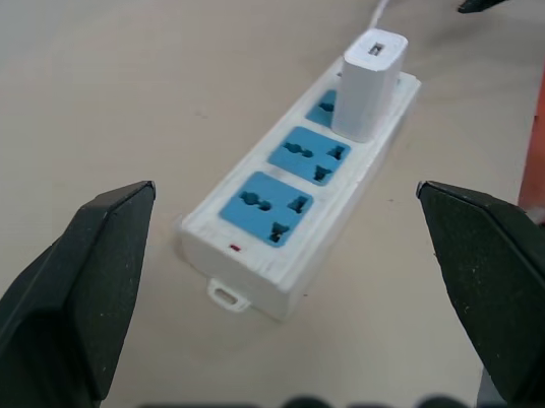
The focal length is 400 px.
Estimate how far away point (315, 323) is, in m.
0.188
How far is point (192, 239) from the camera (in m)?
0.181
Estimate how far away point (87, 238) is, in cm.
6.9
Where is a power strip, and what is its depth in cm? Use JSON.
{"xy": [304, 200], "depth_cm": 19.0}
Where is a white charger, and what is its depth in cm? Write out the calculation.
Position in the image: (371, 84)
Edge pixels: (348, 138), (382, 30)
Apparent size = sqrt((382 - 348)**2 + (138 - 30)**2) = 113 px
Physical size ~ 5.7 cm
Distance from the camera = focal length * physical size / apparent size = 400 * 5.7 / 113 = 20.2 cm
